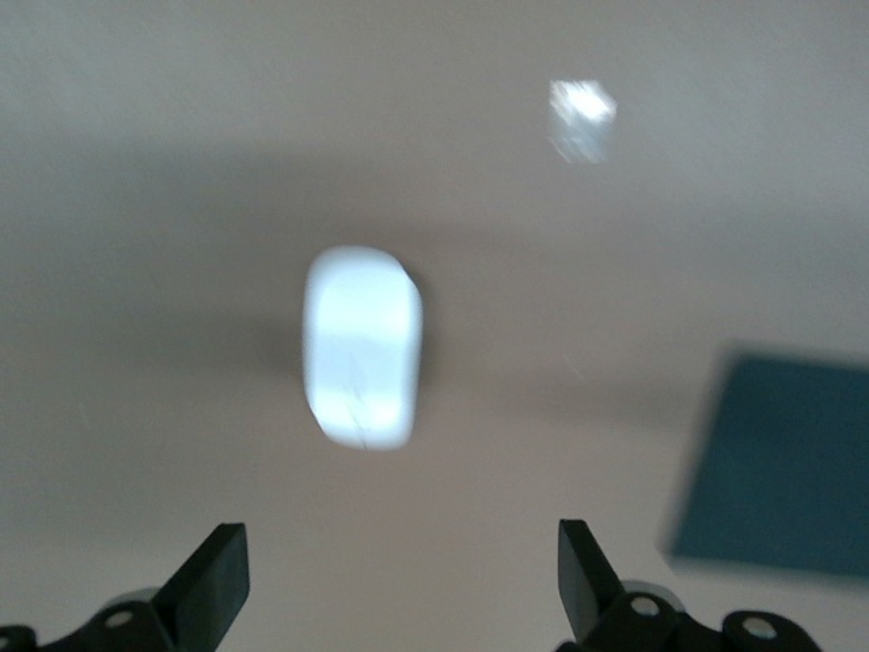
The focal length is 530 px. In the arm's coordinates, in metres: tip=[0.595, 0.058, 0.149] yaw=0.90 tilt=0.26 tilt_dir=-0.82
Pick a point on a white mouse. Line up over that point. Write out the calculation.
White mouse: at (363, 304)
Going straight down, the gripper lands at: (430, 344)
Gap right in the picture ~ -0.038 m
Gap up in the picture ~ 0.027 m
Picture right, in the arm's axes = (cos(yaw), sin(yaw)) = (cos(0.90), sin(0.90)) = (0.622, 0.783)
Picture up, in the arm's axes = (-sin(yaw), cos(yaw)) = (-0.783, 0.622)
Move = gap right * picture right + gap up * picture up = -0.038 * (0.622, 0.783) + 0.027 * (-0.783, 0.622) = (-0.045, -0.013) m
Target = tip + move = (0.595, 0.058) + (-0.045, -0.013) = (0.550, 0.045) m
Distance to move = sqrt((-0.045)**2 + (-0.013)**2) = 0.047 m
Lined up before the move (within 0.02 m)? 0.047 >= 0.02, so no
